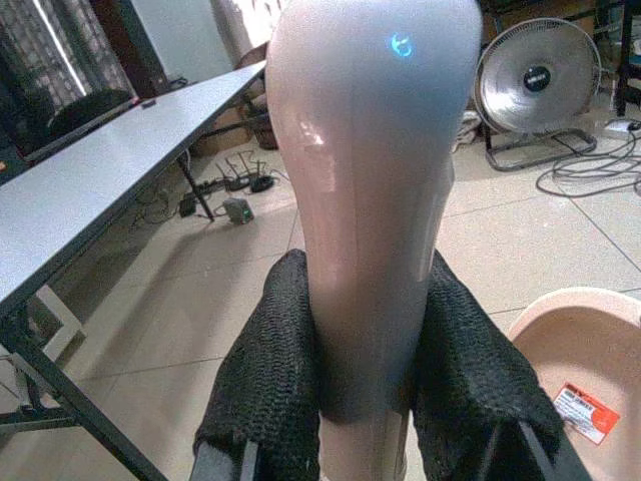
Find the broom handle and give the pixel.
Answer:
(371, 200)

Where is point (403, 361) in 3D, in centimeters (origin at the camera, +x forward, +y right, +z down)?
(7.0, 1.4, 2.1)

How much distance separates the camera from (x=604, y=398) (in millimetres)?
521

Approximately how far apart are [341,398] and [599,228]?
4.212 feet

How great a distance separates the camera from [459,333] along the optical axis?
0.222 ft

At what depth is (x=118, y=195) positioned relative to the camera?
0.681 m

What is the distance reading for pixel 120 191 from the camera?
0.698 m

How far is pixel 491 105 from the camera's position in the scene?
145.2cm

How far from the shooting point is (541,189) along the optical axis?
4.346ft

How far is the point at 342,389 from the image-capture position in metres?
0.072

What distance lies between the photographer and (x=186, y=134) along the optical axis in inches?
35.98

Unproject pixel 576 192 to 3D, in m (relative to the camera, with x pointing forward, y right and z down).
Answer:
(1.255, 0.787, -0.152)

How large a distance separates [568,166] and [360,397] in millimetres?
1568

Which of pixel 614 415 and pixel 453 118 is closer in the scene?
pixel 453 118

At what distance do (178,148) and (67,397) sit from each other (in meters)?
0.510

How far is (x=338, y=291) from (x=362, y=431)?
35 mm

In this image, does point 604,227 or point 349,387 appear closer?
point 349,387

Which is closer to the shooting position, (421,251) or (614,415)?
(421,251)
